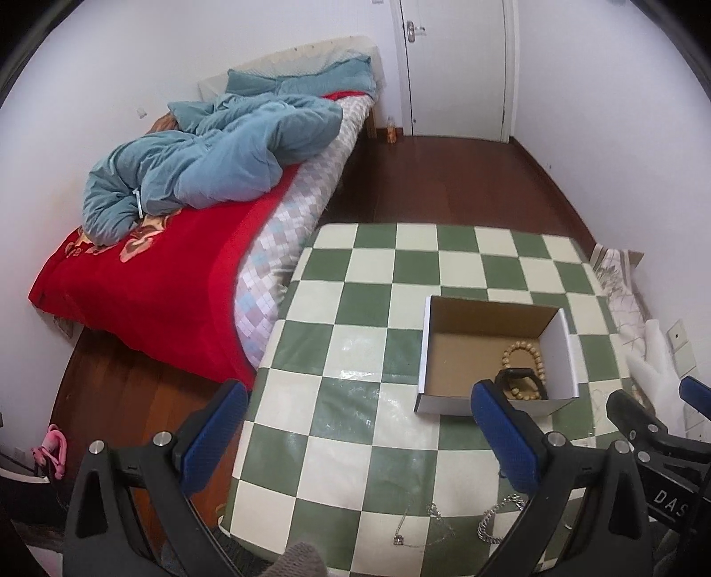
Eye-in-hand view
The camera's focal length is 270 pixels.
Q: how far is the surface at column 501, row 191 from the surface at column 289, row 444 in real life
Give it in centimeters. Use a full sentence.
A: The 3D distance between the surface at column 289, row 444 and the surface at column 501, row 191 comes to 163.6 cm.
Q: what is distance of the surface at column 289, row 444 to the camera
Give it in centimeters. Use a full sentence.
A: The surface at column 289, row 444 appears at a camera distance of 29.0 cm.
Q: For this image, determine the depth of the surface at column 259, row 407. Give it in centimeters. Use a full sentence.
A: The image puts the surface at column 259, row 407 at a depth of 32.2 cm.
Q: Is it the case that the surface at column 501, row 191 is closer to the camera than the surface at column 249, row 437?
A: nope
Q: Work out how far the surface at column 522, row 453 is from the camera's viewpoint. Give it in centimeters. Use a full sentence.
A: The surface at column 522, row 453 is at a depth of 6.2 cm.
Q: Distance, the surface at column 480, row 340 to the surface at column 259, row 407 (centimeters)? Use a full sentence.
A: The straight-line distance between the surface at column 480, row 340 and the surface at column 259, row 407 is 30.8 cm.
